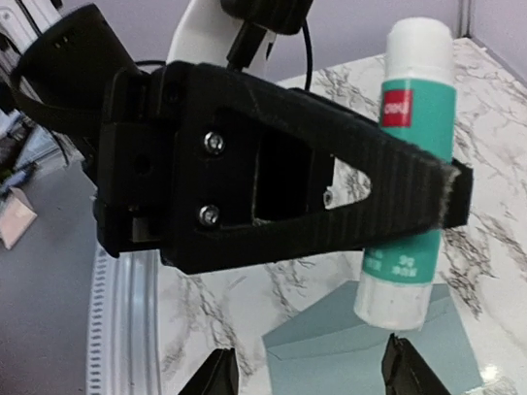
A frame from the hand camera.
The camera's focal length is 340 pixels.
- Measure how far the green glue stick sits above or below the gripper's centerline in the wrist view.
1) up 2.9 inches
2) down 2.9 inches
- 1)
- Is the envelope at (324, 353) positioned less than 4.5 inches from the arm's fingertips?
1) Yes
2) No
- 2)
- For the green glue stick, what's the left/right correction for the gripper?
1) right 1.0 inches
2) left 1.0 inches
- 1)
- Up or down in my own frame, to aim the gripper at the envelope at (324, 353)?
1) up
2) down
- 2)
